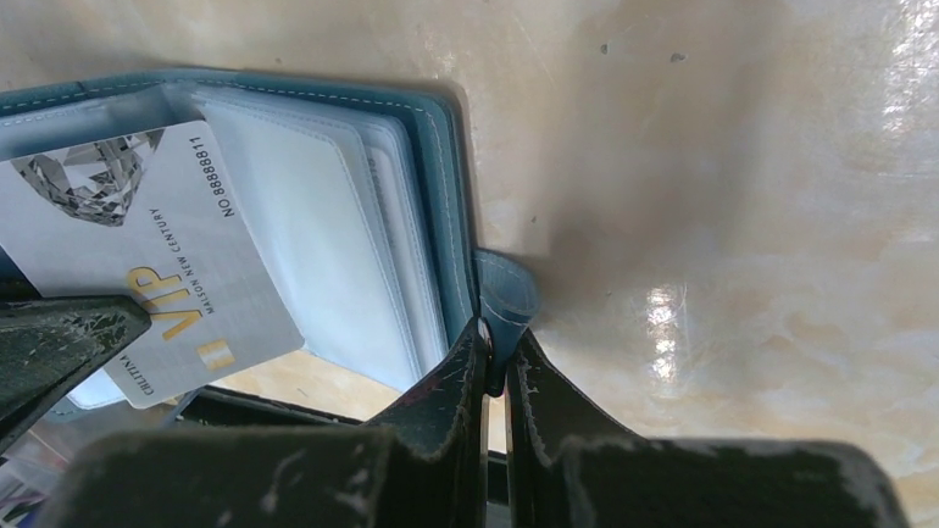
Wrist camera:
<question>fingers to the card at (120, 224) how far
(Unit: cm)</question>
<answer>10 centimeters in a straight line.</answer>
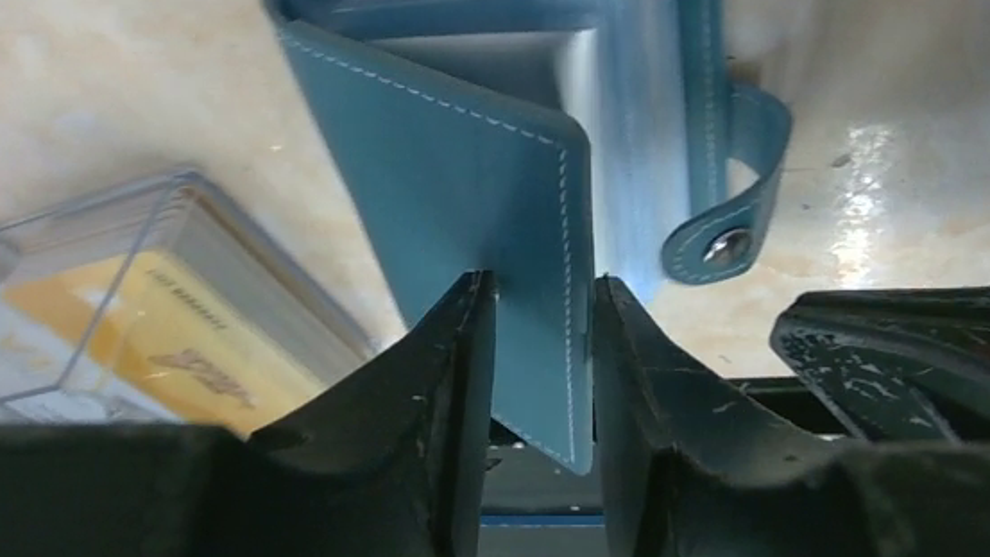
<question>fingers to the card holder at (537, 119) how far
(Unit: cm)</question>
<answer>5 centimeters in a straight line.</answer>
